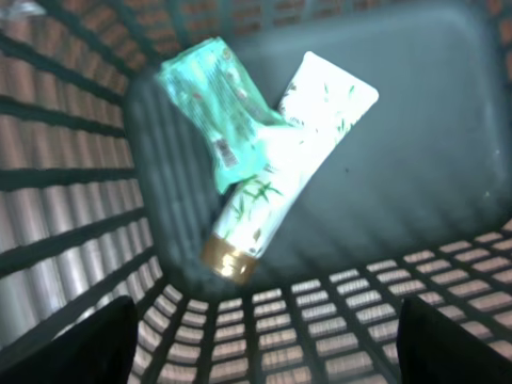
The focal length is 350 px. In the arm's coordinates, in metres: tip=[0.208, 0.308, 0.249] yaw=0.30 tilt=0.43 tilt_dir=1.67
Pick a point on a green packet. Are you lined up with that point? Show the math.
Green packet: at (204, 79)
Going straight down, the gripper lands at: (239, 225)
Error right in the image ≈ -0.030 m
Error up in the image ≈ 0.122 m
Image right, in the arm's axes = (cos(yaw), sin(yaw)) = (cos(0.30), sin(0.30)) = (0.955, 0.296)
Image up, in the arm's axes = (-sin(yaw), cos(yaw)) = (-0.296, 0.955)
Move = error right · image right + error up · image up = -0.030 · (0.955, 0.296) + 0.122 · (-0.296, 0.955) = (-0.065, 0.108) m
Target = tip + move = (0.208, 0.308) + (-0.065, 0.108) = (0.143, 0.416) m
Length of the move = √((-0.065)² + 0.108²) = 0.126 m
Lined up (within 0.02 m)? 0.126 ≥ 0.02, so no
